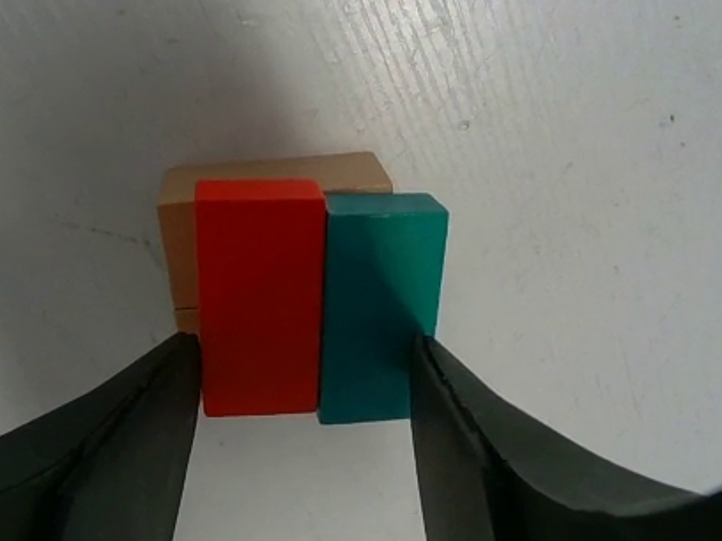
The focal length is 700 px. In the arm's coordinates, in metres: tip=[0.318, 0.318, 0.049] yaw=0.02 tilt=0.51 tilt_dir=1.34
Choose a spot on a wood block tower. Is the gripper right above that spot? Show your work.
Wood block tower: at (298, 289)
Where the gripper would land: (303, 349)
Error right in the picture ≈ -0.002 m
Error up in the picture ≈ 0.016 m
Picture right, in the arm's axes = (cos(yaw), sin(yaw)) = (cos(0.02), sin(0.02)) = (1.000, 0.020)
Picture up, in the arm's axes = (-sin(yaw), cos(yaw)) = (-0.020, 1.000)
Move = error right × picture right + error up × picture up = -0.002 × (1.000, 0.020) + 0.016 × (-0.020, 1.000) = (-0.002, 0.016) m
Target = tip + move = (0.318, 0.318) + (-0.002, 0.016) = (0.316, 0.334) m
Length of the move = √((-0.002)² + 0.016²) = 0.016 m
Lined up (within 0.02 m)? 0.016 < 0.02, so yes
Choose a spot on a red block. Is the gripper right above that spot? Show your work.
Red block: at (259, 297)
Where the gripper would land: (303, 349)
Error right in the picture ≈ -0.010 m
Error up in the picture ≈ 0.014 m
Picture right, in the arm's axes = (cos(yaw), sin(yaw)) = (cos(0.02), sin(0.02)) = (1.000, 0.020)
Picture up, in the arm's axes = (-sin(yaw), cos(yaw)) = (-0.020, 1.000)
Move = error right × picture right + error up × picture up = -0.010 × (1.000, 0.020) + 0.014 × (-0.020, 1.000) = (-0.010, 0.014) m
Target = tip + move = (0.318, 0.318) + (-0.010, 0.014) = (0.308, 0.332) m
Length of the move = √((-0.010)² + 0.014²) = 0.017 m
Lined up (within 0.02 m)? 0.017 < 0.02, so yes
